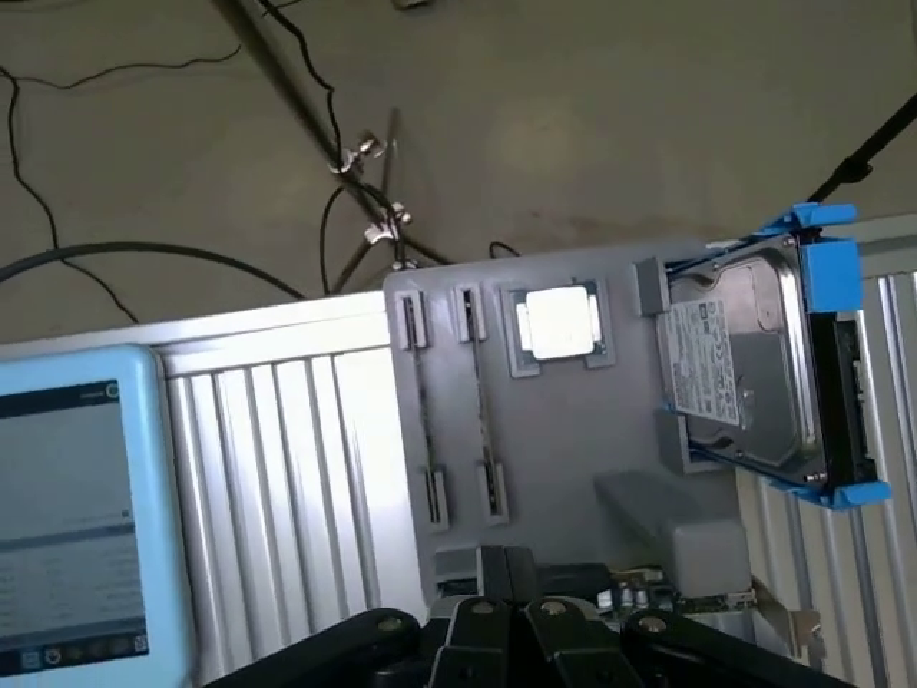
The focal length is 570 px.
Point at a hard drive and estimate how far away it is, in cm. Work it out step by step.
Position in the image: (734, 330)
Edge pixels: (723, 254), (751, 467)
Span in the image = sqrt((751 - 723)**2 + (467 - 254)**2) = 215 px
Physical span ~ 10.1 cm
Depth = focal length * physical span / span in the image = 570 * 10.1 / 215 = 26.8 cm
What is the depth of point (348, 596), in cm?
36.3
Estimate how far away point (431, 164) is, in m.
1.22
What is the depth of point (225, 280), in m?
1.23
